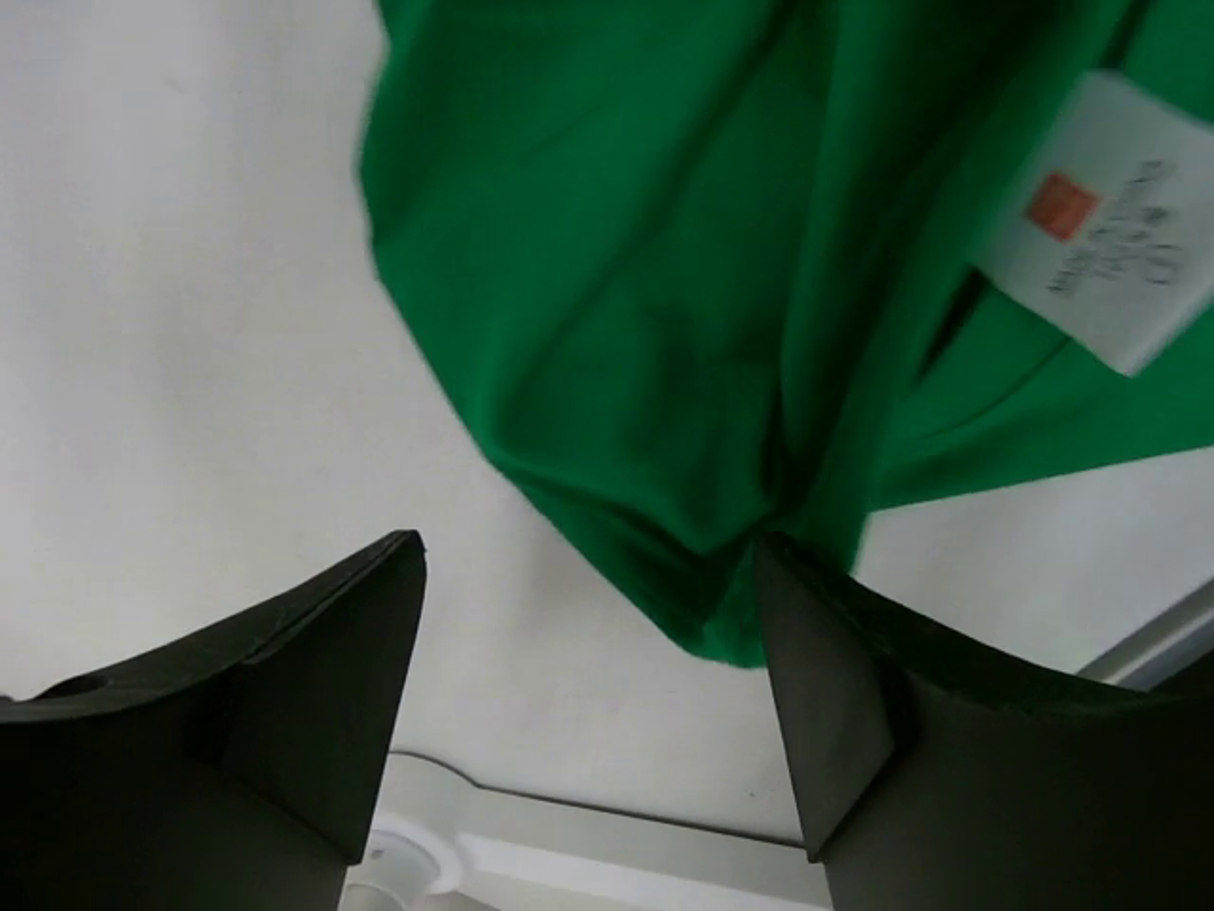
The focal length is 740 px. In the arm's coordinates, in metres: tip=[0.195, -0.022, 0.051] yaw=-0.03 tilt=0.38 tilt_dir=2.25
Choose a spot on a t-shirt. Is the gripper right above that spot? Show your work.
T-shirt: pixel (647, 287)
Going straight down, the gripper lands at: (605, 497)
Gap right in the image ≈ 0.006 m
Gap up in the image ≈ 0.044 m
Image right, in the arm's axes = (cos(yaw), sin(yaw)) = (cos(-0.03), sin(-0.03)) = (1.000, -0.030)
Image up, in the arm's axes = (-sin(yaw), cos(yaw)) = (0.030, 1.000)
Move = gap right * image right + gap up * image up = 0.006 * (1.000, -0.030) + 0.044 * (0.030, 1.000) = (0.007, 0.044) m
New position = tip + move = (0.195, -0.022) + (0.007, 0.044) = (0.202, 0.022) m
Length of the move = sqrt(0.007^2 + 0.044^2) = 0.045 m
Lined up (within 0.02 m)? 0.045 >= 0.02, so no
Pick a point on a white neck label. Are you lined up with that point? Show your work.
White neck label: pixel (1110, 221)
Going straight down, the gripper lands at: (605, 497)
Gap right in the image ≈ 0.072 m
Gap up in the image ≈ 0.070 m
Image right, in the arm's axes = (cos(yaw), sin(yaw)) = (cos(-0.03), sin(-0.03)) = (1.000, -0.030)
Image up, in the arm's axes = (-sin(yaw), cos(yaw)) = (0.030, 1.000)
Move = gap right * image right + gap up * image up = 0.072 * (1.000, -0.030) + 0.070 * (0.030, 1.000) = (0.074, 0.068) m
New position = tip + move = (0.195, -0.022) + (0.074, 0.068) = (0.269, 0.046) m
Length of the move = sqrt(0.074^2 + 0.068^2) = 0.100 m
Lined up (within 0.02 m)? 0.100 >= 0.02, so no
